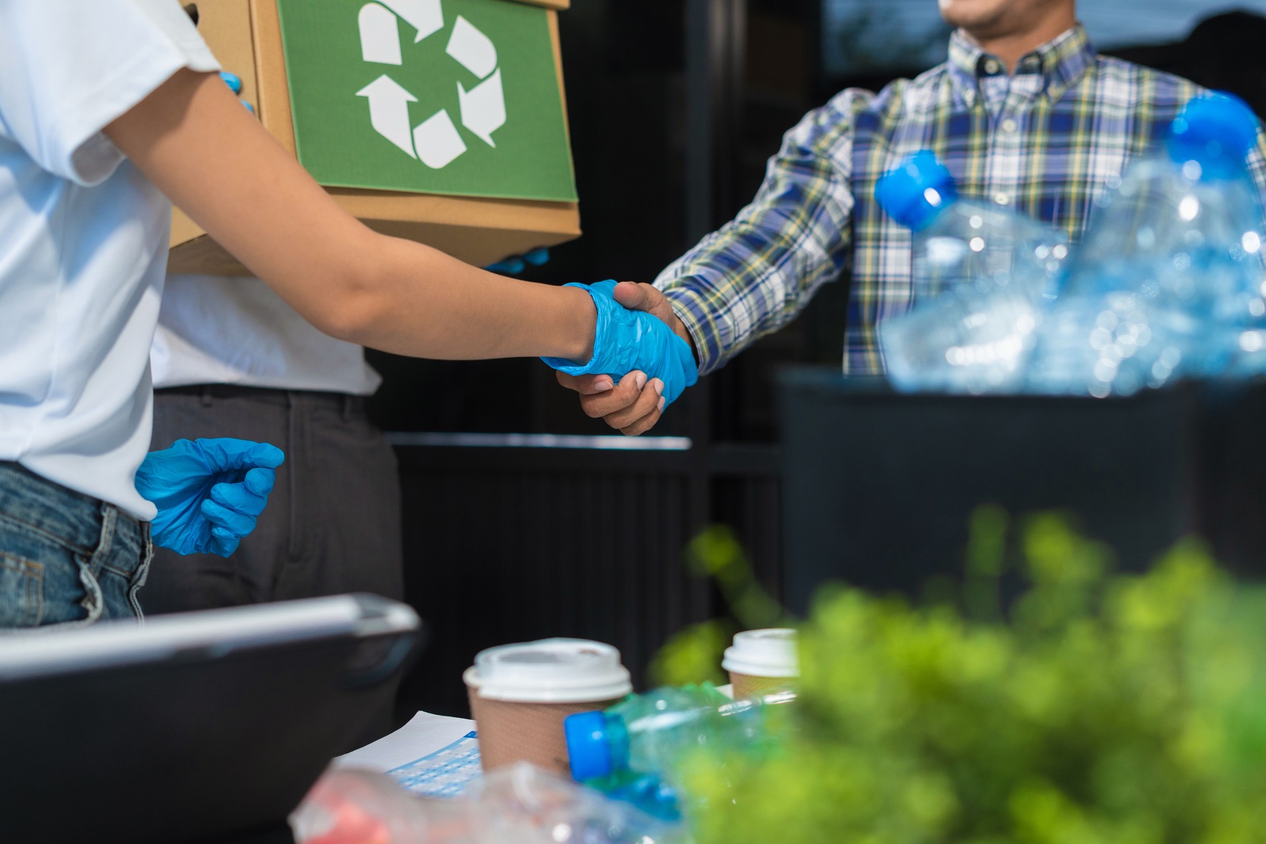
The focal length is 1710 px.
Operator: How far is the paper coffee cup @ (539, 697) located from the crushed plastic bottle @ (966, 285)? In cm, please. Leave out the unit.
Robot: 38.1
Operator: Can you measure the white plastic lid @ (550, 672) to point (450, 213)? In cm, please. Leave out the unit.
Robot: 59.3
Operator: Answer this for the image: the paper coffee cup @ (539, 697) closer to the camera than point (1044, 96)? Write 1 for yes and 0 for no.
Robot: 1
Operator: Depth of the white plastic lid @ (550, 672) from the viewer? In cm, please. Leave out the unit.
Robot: 102.1
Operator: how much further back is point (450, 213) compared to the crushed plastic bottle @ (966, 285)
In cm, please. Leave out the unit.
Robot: 39.3
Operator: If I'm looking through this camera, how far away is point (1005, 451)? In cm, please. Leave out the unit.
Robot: 80.2
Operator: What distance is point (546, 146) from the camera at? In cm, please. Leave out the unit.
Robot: 158.4
